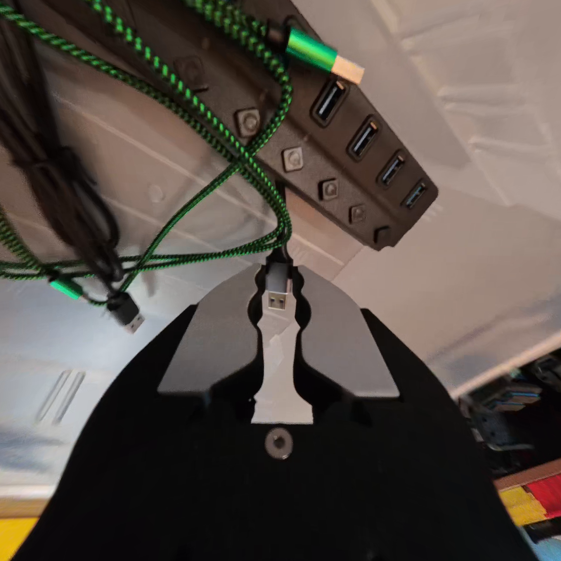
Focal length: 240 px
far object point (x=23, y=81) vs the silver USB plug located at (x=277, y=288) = silver USB plug located at (x=277, y=288)
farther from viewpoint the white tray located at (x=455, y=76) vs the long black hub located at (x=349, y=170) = long black hub
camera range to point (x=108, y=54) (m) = 0.09
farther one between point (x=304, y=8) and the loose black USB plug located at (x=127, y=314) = loose black USB plug located at (x=127, y=314)
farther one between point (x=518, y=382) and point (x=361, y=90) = point (x=518, y=382)
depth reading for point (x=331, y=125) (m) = 0.10
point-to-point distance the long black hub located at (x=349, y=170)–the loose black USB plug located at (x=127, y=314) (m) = 0.15
